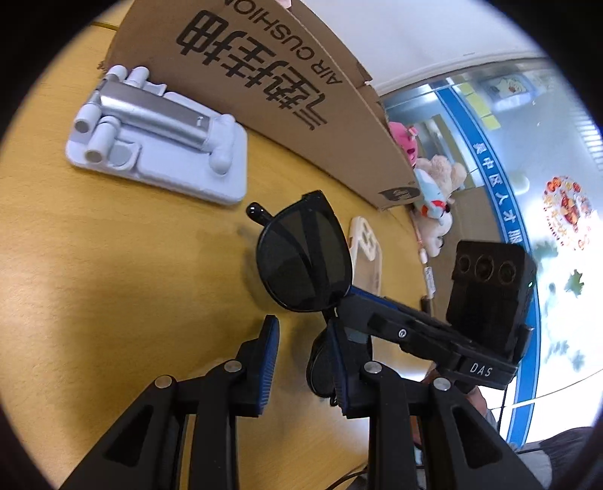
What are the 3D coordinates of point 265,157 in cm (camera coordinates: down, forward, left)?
(-8.2, 16.9, 3.0)

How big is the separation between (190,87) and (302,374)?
0.687 ft

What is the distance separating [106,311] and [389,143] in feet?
0.726

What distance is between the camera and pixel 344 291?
125mm

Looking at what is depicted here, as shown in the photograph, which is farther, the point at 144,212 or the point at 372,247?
the point at 372,247

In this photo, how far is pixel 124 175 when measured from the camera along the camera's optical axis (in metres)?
0.077

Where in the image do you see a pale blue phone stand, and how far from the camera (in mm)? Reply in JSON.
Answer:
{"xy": [158, 139], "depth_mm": 84}

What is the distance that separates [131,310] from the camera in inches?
3.02

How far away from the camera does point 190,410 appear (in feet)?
0.200

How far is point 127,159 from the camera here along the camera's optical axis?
2.92 inches

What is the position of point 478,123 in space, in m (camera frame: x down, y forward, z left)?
(-0.583, 0.636, -0.749)

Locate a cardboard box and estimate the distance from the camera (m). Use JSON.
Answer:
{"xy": [263, 75], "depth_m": 0.107}

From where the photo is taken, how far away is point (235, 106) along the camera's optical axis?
0.426 feet

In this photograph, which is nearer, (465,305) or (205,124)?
(205,124)

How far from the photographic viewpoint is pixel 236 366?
77 mm

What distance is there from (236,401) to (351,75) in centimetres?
55.5

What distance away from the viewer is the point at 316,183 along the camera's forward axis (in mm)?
225

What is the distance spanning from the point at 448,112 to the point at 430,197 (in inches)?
23.46

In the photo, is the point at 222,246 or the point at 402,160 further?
the point at 402,160
